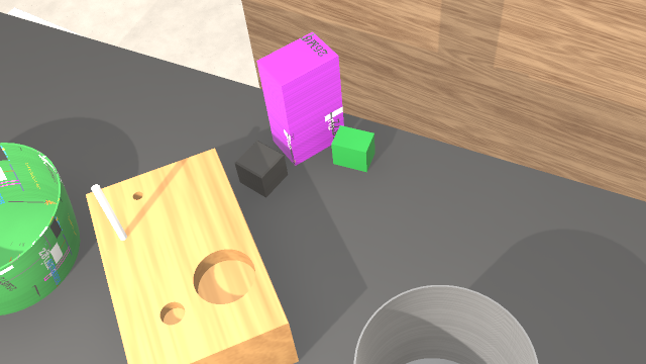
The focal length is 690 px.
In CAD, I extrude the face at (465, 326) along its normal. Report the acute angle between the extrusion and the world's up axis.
Approx. 88°
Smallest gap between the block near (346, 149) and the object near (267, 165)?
Approx. 0.04 m
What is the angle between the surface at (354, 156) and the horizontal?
Approx. 90°
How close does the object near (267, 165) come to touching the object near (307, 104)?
Approx. 0.01 m
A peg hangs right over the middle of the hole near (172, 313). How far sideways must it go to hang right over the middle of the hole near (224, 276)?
Approx. 0.04 m
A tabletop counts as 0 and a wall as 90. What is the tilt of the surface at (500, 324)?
Approx. 89°
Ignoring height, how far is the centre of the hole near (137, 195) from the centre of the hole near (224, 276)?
Approx. 0.09 m
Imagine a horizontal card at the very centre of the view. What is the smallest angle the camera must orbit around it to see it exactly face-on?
Approx. 37°
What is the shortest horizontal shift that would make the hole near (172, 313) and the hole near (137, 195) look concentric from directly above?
Approx. 0.10 m
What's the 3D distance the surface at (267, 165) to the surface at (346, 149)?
Approx. 0.06 m
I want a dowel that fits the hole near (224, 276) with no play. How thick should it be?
Approx. 0.04 m
